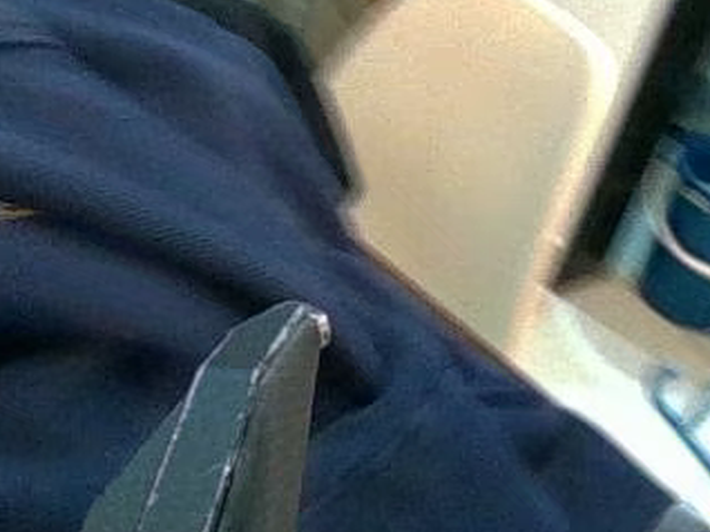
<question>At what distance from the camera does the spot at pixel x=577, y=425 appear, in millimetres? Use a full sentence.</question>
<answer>The camera is separated from the spot at pixel x=577, y=425 by 299 mm.</answer>
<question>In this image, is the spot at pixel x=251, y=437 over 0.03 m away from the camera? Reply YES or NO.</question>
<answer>YES</answer>
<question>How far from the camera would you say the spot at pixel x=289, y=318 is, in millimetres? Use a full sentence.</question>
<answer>The z-distance from the camera to the spot at pixel x=289, y=318 is 104 mm.</answer>
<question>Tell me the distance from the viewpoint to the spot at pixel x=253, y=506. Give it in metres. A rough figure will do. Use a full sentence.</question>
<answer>The camera sees the spot at pixel x=253, y=506 at a depth of 0.08 m.</answer>
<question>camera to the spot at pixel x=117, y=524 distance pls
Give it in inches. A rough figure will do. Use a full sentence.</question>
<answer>The spot at pixel x=117, y=524 appears at a camera distance of 3 in.</answer>
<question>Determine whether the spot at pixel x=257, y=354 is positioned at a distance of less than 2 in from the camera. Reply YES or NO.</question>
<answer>NO</answer>
